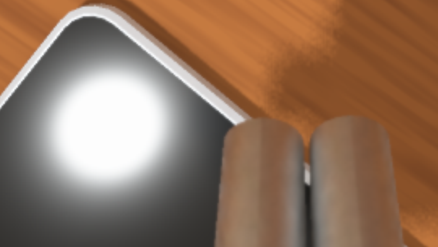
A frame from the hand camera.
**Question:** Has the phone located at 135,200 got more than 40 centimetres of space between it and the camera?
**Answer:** no

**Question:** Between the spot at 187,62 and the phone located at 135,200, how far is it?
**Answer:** about 3.5 centimetres

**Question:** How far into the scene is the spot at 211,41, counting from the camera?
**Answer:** about 17.2 centimetres

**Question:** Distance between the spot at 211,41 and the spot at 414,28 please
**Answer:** about 4.8 centimetres

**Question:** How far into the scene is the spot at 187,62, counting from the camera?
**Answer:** about 17.4 centimetres

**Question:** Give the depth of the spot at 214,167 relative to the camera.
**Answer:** about 17.2 centimetres

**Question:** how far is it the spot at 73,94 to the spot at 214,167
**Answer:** about 3.7 centimetres

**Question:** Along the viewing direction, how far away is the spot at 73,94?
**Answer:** about 17.1 centimetres

